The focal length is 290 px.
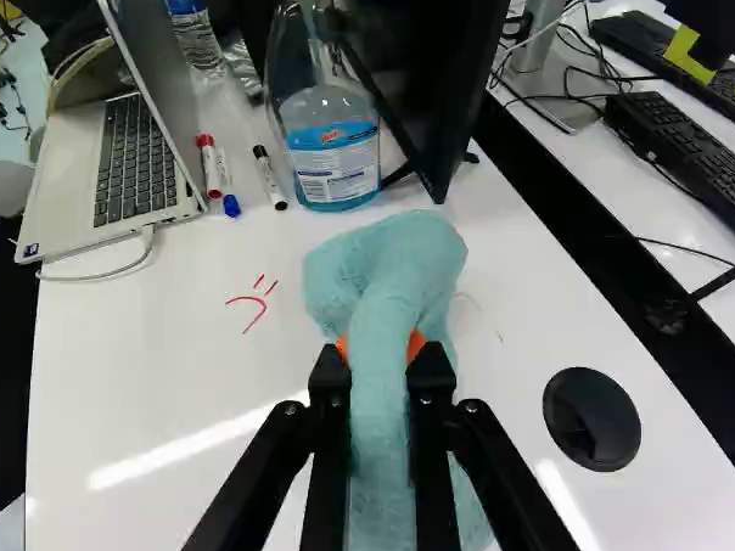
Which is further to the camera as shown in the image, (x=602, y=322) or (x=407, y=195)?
(x=407, y=195)

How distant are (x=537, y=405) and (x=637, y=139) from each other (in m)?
0.42

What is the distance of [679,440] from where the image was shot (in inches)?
9.63

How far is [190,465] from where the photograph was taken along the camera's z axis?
262 mm

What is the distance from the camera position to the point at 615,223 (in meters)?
0.36

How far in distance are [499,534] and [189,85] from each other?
0.64 metres

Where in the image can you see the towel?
[390,273]

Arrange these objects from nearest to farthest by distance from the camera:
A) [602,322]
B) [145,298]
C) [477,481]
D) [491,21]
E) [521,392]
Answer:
[477,481] → [491,21] → [521,392] → [602,322] → [145,298]

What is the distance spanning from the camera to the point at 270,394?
28.6 cm

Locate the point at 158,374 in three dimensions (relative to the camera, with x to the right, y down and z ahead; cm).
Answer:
(-21.2, 10.0, 30.1)

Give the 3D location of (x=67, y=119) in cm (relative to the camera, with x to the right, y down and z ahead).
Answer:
(-48.6, -25.3, 48.5)

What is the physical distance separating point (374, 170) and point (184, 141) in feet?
0.74

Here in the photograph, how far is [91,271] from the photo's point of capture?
361mm

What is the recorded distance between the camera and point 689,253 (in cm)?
32.8

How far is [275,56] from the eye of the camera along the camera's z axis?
247mm

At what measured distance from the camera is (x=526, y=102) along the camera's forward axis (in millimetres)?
468

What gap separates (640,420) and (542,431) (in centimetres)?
9.8

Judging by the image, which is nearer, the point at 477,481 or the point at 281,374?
the point at 477,481
